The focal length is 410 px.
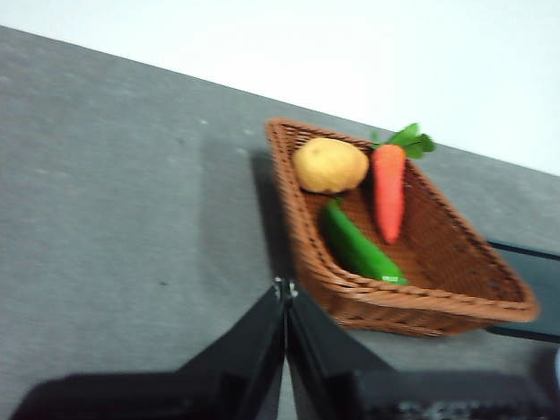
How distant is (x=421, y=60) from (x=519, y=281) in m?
0.58

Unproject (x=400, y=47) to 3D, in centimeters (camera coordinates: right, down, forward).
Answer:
(22.6, -30.6, 76.5)

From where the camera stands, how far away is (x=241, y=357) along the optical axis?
0.08m

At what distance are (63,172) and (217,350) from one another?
1.137 feet

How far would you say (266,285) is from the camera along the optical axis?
33.2cm

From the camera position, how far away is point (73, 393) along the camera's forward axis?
0.178ft

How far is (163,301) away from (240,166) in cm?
24.5

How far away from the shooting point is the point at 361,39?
0.75 m

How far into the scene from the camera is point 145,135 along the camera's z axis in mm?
490

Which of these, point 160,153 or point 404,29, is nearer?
point 160,153

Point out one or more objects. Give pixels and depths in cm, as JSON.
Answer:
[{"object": "brown woven wicker basket", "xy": [459, 305], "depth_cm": 27.9}, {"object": "slender glossy green pepper", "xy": [359, 248], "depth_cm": 34.6}]

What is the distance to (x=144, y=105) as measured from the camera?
0.56 meters

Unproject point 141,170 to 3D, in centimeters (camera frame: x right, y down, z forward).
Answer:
(-14.1, -4.0, 41.8)

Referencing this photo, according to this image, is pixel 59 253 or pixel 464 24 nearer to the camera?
pixel 59 253

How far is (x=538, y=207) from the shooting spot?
725mm

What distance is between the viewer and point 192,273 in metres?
0.32

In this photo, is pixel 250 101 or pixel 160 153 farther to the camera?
pixel 250 101

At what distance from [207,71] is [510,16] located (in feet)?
1.88
